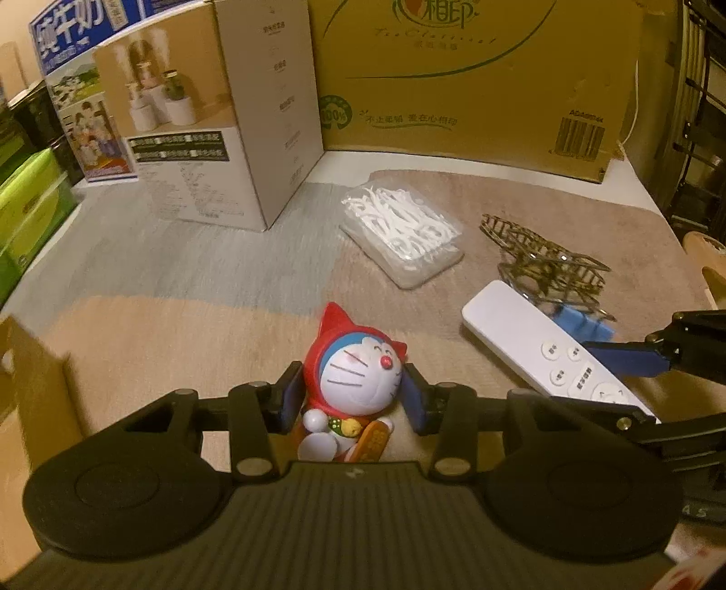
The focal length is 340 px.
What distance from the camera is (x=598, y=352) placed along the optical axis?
0.15 metres

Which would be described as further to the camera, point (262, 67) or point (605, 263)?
point (605, 263)

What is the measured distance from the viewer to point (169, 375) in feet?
0.59

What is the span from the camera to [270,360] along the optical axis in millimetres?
188

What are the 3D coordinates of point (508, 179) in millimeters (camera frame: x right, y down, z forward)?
(152, -107, 297)

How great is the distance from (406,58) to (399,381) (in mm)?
269

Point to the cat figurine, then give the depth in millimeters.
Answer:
[355, 381], 130 millimeters

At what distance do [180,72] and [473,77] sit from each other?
240mm

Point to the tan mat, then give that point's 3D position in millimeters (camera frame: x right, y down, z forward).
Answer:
(181, 345), at (-110, 37, 195)

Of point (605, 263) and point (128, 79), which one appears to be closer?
point (128, 79)

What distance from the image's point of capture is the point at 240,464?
0.198 ft

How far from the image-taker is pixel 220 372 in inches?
7.20

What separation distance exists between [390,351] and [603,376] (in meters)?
0.12

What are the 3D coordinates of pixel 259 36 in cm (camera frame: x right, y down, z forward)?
(-6.4, -16.8, 17.6)

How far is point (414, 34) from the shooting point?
0.754ft

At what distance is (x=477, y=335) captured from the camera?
6.96 inches

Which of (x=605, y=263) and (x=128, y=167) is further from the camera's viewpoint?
(x=128, y=167)

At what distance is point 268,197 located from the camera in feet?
0.82

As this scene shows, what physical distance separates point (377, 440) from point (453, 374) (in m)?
0.06
